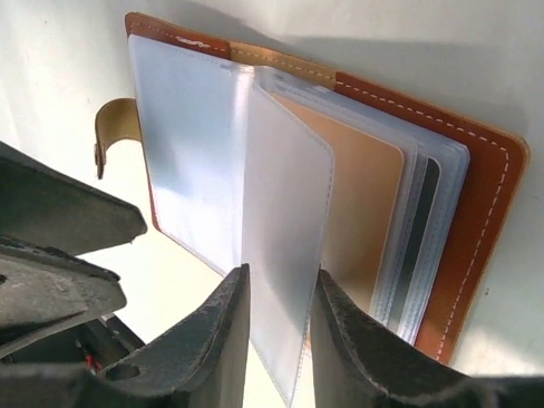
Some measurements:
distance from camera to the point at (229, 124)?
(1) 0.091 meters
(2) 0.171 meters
(2)
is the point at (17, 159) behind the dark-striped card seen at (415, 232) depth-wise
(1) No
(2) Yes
(2)
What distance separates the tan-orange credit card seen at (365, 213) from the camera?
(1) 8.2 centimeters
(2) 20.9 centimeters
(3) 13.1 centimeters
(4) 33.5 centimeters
(3)
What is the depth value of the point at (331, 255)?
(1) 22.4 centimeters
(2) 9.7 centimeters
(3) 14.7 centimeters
(3)
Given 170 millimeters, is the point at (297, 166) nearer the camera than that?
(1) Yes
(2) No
(1)
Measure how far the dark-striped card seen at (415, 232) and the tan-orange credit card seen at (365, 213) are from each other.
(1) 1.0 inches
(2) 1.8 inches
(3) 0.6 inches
(3)
